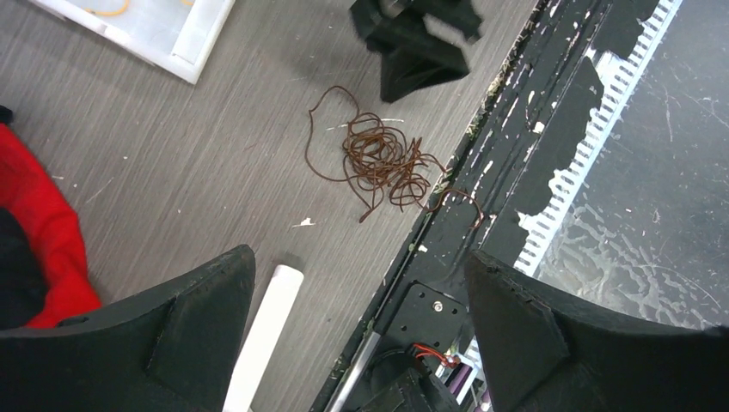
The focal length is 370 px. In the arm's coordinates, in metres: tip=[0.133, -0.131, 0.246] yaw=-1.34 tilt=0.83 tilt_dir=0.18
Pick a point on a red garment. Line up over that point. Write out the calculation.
Red garment: pixel (31, 197)
Where the gripper would land: (346, 215)
Offset right in the picture: about -0.299 m
Offset up in the picture: about 0.018 m
Picture right, in the arm's axes = (cos(yaw), sin(yaw)) = (cos(-1.34), sin(-1.34)) = (0.229, -0.973)
Picture up, in the arm's axes = (-sin(yaw), cos(yaw)) = (0.973, 0.229)
Move = offset right * picture right + offset up * picture up = -0.299 * (0.229, -0.973) + 0.018 * (0.973, 0.229) = (-0.051, 0.295) m
Target = tip + move = (0.133, -0.131) + (-0.051, 0.295) = (0.082, 0.164) m
Distance to move = sqrt((-0.051)^2 + 0.295^2) = 0.299 m
Lined up before the move (within 0.02 m)? 0.299 >= 0.02, so no
